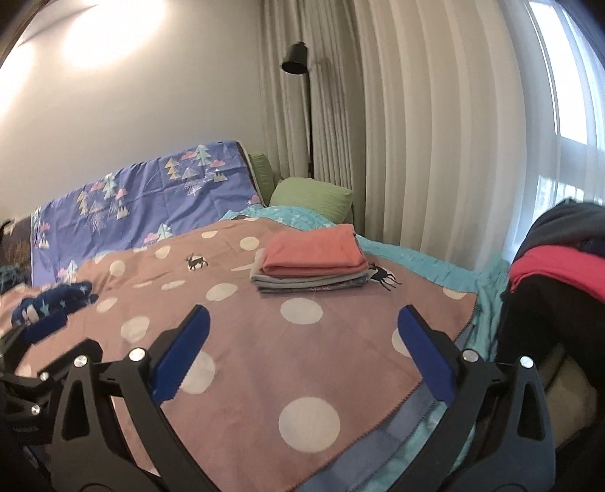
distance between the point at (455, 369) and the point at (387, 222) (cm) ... 105.9
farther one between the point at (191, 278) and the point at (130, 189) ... point at (130, 189)
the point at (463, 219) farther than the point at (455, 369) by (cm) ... 68.9
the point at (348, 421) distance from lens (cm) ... 19.3
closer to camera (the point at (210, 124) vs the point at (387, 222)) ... point at (387, 222)
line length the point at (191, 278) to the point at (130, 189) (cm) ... 88.5
